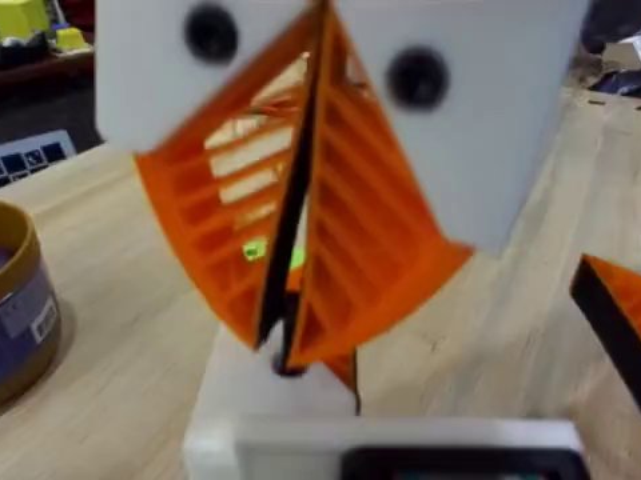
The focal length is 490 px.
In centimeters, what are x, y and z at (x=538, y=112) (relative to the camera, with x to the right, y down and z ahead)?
(4.2, -2.5, 9.2)

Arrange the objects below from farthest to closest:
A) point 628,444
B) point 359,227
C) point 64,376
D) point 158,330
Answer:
point 158,330 > point 64,376 > point 628,444 > point 359,227

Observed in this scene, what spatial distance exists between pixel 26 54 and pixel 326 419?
5.174ft

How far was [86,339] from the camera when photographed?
39.3 centimetres

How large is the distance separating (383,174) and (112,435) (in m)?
0.295

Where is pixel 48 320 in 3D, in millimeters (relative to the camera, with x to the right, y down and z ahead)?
(-191, 57, 355)

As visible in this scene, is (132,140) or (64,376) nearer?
(132,140)

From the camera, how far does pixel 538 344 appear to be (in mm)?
372

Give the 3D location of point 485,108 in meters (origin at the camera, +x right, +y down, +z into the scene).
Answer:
(0.032, -0.026, 0.094)

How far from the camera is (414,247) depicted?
0.118 meters

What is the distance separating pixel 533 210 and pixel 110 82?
504 millimetres

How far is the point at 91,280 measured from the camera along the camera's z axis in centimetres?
45.2

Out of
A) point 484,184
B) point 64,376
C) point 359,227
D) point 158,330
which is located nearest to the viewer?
point 484,184

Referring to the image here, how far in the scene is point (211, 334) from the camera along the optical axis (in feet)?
1.291

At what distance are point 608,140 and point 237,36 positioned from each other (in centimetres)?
72.0

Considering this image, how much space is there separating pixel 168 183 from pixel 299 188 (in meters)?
0.033

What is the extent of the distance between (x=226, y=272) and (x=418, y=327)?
27.9cm

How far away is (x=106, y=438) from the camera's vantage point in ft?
1.056

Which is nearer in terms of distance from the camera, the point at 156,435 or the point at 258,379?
the point at 258,379

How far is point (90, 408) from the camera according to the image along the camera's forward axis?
0.341 metres

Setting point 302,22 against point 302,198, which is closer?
point 302,22

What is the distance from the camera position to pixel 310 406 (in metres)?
0.104

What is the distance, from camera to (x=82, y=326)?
40.6 cm
